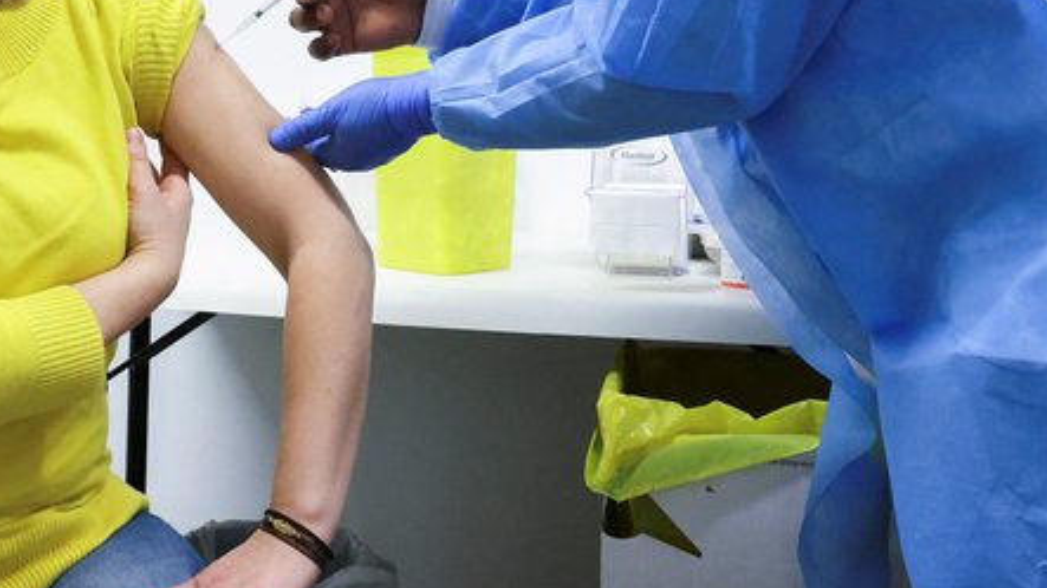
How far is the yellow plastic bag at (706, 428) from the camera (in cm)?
141.5
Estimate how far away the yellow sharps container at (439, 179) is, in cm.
185.2
